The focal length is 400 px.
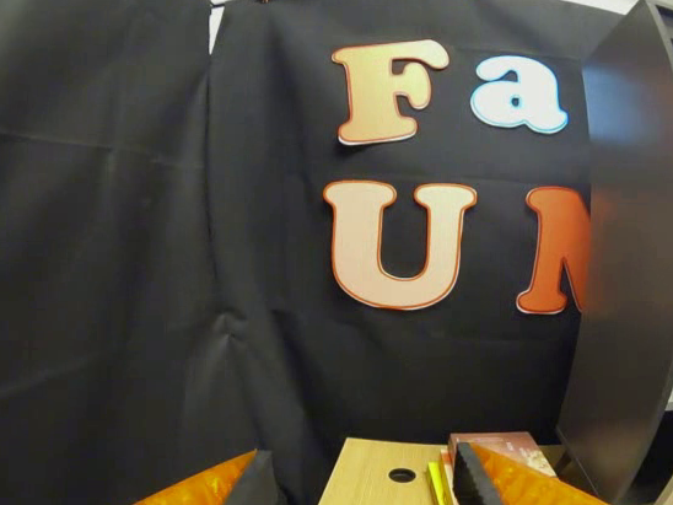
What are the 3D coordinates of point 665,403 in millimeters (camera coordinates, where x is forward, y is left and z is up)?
(326, -409, -207)

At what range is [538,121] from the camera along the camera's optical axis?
785mm

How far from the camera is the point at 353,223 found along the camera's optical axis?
2.891ft

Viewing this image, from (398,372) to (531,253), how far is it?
17.26 inches

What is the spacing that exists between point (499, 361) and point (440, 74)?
30.98 inches

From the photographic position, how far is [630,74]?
42.4 centimetres

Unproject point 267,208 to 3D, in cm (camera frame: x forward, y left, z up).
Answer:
(92.1, 16.6, 12.0)

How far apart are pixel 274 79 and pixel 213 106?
0.175m

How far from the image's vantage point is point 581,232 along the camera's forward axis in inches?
28.96

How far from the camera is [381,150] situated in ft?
2.831

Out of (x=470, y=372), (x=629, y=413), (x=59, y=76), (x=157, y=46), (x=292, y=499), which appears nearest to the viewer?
(x=629, y=413)

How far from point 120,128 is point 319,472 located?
3.738 feet

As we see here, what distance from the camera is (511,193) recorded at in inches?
31.29

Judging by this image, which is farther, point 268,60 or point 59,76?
point 268,60

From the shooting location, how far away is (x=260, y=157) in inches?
35.91

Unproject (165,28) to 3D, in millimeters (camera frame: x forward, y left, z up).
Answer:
(688, 390, 575)

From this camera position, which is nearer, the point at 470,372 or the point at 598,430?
the point at 598,430

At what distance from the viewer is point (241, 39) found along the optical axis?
891 millimetres

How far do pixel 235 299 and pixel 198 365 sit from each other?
196 millimetres

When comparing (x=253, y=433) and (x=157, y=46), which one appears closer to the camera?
(x=157, y=46)

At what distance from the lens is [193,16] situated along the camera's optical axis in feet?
2.564

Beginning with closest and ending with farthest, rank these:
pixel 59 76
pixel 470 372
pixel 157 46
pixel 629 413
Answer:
pixel 629 413, pixel 59 76, pixel 157 46, pixel 470 372

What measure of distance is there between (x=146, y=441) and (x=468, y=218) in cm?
84.7
